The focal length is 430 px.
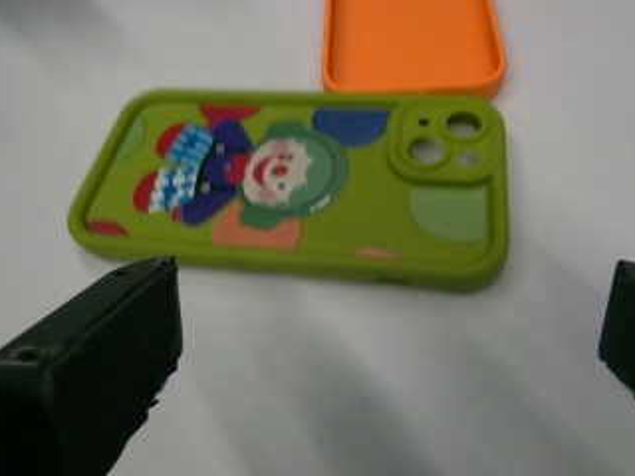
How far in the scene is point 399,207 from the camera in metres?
0.140

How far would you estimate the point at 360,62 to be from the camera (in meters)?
0.191

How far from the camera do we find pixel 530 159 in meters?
0.152

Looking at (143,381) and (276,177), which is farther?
(276,177)

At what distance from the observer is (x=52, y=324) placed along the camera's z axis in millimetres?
64

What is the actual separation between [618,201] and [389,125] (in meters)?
0.082

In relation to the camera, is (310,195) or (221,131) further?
(221,131)

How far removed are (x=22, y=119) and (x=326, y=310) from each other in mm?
178

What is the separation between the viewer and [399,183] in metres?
0.145

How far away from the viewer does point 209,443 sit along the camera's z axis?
0.126 metres

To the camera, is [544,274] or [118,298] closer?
[118,298]

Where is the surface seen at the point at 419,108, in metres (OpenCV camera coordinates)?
(0.038, -0.048, 0.158)

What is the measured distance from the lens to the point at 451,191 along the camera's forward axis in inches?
5.50

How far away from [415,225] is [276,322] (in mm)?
54

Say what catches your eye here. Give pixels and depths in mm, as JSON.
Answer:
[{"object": "orange phone case", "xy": [413, 44], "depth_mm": 190}, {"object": "green phone case", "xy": [306, 183], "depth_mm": 151}]

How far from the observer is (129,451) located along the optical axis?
0.129m

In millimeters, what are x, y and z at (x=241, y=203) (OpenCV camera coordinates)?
(-26, -12, 151)

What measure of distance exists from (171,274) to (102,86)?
17.3 cm
